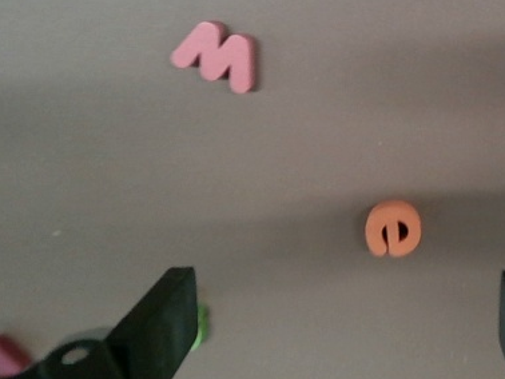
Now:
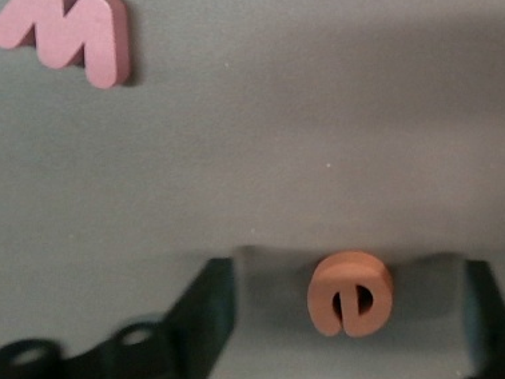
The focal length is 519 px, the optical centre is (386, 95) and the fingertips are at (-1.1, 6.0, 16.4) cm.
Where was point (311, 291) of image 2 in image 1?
[368, 226]
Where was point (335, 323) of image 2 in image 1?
[383, 247]
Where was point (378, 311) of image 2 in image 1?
[412, 239]
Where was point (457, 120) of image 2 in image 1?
[464, 113]
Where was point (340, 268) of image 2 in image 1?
[387, 211]
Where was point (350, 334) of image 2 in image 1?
[393, 254]
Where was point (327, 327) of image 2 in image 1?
[378, 249]
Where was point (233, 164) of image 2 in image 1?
[319, 143]
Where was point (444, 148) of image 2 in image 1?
[455, 131]
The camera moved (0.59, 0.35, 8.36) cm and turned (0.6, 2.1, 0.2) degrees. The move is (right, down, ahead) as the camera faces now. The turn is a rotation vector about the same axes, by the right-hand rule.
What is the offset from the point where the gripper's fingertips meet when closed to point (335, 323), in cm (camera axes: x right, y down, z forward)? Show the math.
In image 1: (383, 247)
Lens distortion: small
Without the rotation = (383, 247) rotated by (-0.6, -2.1, -0.2) degrees = (364, 253)
Shift in y = 253 - 323 = -70 px
Pixels from centre = 253 - 95 = 158 px
Depth = (focal length * move down - pixels from centre * move ahead) / shift = (519 * 0.35 - 158 * 8.36) / (-70) = (181.65 - 1320.88) / (-70) = -1139.23 / (-70) = 16.3 cm
Right of the camera = (x - centre x) * depth / focal length = (335 - 386) * 16.3 / 519 = -1.6 cm
Down from the camera = (y - centre y) * depth / focal length = (323 - 95) * 16.3 / 519 = 7.2 cm
Offset = (right, down, depth) - fingertips = (-1.6, 7.2, 16.3) - (-1.1, 6.0, 16.4) = (-0.5, 1.2, -0.1) cm
Between the fingers? maybe
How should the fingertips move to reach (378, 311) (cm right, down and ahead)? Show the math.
In image 1: (412, 239)
Lens distortion: small
Without the rotation = (412, 239) rotated by (-0.6, -2.1, -0.2) degrees = (394, 245)
Shift in y = 245 - 311 = -66 px
Pixels from centre = 245 - 95 = 150 px
Depth = (focal length * move down - pixels from centre * move ahead) / shift = (519 * 0.35 - 150 * 8.36) / (-66) = (181.65 - 1254) / (-66) = -1072.35 / (-66) = 16.2 cm
Right of the camera = (x - centre x) * depth / focal length = (378 - 386) * 16.2 / 519 = -0.2 cm
Down from the camera = (y - centre y) * depth / focal length = (311 - 95) * 16.2 / 519 = 6.7 cm
Offset = (right, down, depth) - fingertips = (-0.2, 6.7, 16.2) - (-1.1, 6.0, 16.4) = (0.9, 0.7, -0.2) cm
Between the fingers? yes
